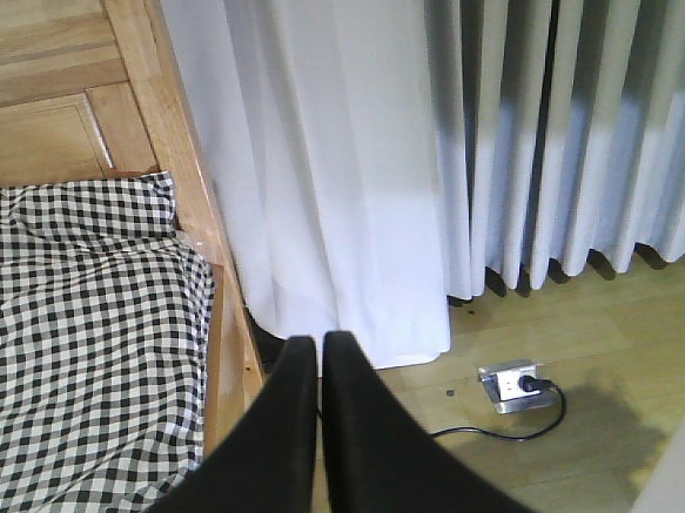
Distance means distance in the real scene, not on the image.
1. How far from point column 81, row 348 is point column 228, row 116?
0.47 m.
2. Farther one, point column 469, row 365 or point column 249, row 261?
Point column 469, row 365.
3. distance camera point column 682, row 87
1.23 m.
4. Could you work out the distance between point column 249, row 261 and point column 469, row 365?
0.56 m.
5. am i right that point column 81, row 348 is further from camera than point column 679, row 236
Nope.
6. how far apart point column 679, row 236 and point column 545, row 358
0.46 m.
